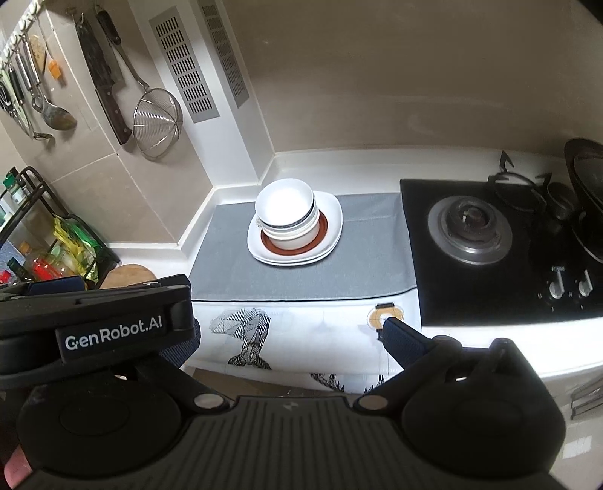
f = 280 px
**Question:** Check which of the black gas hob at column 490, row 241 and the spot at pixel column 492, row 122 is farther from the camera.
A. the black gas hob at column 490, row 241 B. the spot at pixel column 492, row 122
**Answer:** B

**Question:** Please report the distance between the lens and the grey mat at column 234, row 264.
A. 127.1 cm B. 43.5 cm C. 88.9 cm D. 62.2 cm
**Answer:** D

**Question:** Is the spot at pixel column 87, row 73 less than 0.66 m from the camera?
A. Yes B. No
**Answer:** A

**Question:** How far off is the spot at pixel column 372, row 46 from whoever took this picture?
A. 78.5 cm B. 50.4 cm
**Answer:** B

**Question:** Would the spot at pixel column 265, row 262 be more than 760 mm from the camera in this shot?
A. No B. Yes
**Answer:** A

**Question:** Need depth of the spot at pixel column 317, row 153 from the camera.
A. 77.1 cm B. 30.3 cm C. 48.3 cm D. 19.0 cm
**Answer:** A

